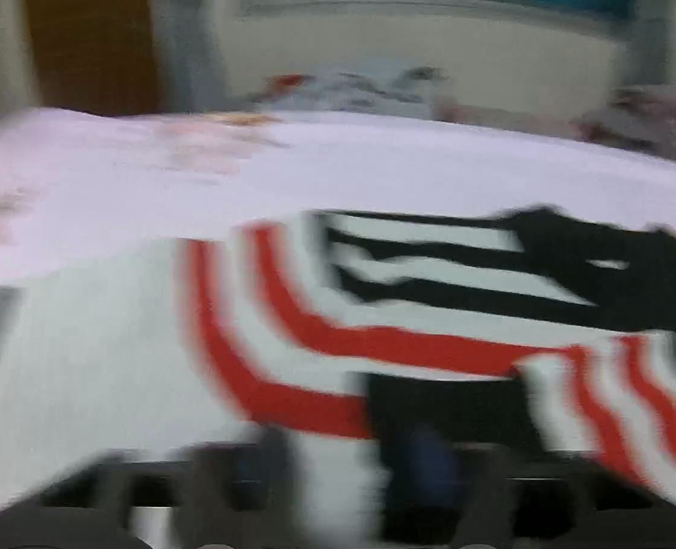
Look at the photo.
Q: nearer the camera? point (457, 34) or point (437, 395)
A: point (437, 395)
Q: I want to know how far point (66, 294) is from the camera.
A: roughly 22.5 cm
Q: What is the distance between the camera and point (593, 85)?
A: roughly 151.1 cm
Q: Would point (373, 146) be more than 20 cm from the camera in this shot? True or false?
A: true
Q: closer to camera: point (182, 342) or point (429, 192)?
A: point (182, 342)
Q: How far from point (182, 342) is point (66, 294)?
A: roughly 9.6 cm
